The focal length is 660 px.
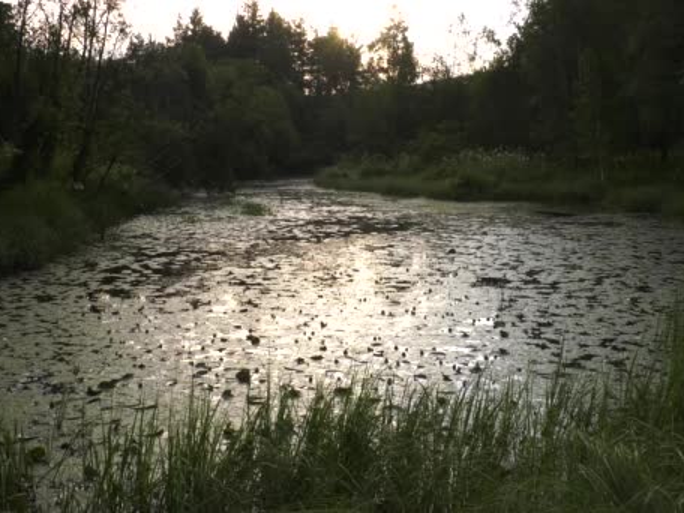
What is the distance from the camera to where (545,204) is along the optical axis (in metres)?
30.5

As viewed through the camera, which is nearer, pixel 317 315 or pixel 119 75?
pixel 317 315

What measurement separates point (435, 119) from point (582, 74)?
98.0ft

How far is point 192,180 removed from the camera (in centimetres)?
3412

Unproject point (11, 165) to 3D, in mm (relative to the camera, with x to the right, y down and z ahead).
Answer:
(-8689, -2386, 16919)

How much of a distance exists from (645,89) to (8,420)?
94.8 ft

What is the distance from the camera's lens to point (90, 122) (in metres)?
21.6

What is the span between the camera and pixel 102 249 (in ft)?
51.8

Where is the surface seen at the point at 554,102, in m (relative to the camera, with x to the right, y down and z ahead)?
(13.82, -10.05, 44.25)

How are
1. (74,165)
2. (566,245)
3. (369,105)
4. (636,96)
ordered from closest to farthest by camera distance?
1. (566,245)
2. (74,165)
3. (636,96)
4. (369,105)

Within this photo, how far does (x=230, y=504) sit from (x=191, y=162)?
101 feet

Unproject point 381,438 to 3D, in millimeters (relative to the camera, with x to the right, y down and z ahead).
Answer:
(264, 1226, 4482)

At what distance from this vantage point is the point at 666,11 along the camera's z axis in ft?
88.5

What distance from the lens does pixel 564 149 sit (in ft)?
130

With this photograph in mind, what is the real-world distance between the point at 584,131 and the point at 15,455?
33.1m

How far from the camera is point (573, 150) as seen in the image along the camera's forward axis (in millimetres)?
38825

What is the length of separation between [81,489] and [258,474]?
1.20 metres

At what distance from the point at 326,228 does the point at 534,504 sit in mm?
17931

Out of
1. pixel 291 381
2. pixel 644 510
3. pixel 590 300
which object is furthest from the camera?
pixel 590 300

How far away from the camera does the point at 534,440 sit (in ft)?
15.0

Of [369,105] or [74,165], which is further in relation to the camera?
[369,105]

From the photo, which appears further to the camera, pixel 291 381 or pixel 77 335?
pixel 77 335

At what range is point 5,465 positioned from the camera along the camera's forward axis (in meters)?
3.93
